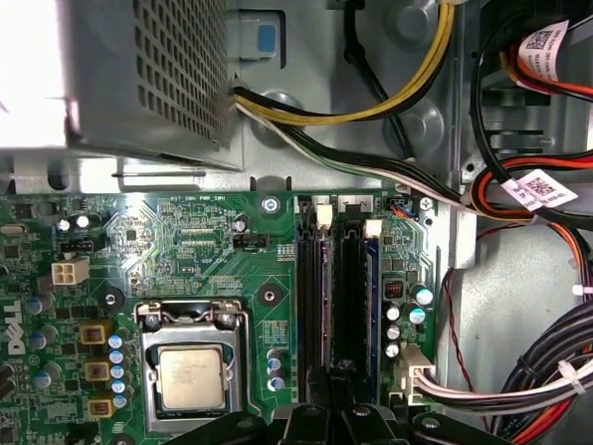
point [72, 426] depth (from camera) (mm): 193
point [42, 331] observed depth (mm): 186
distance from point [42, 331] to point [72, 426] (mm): 51
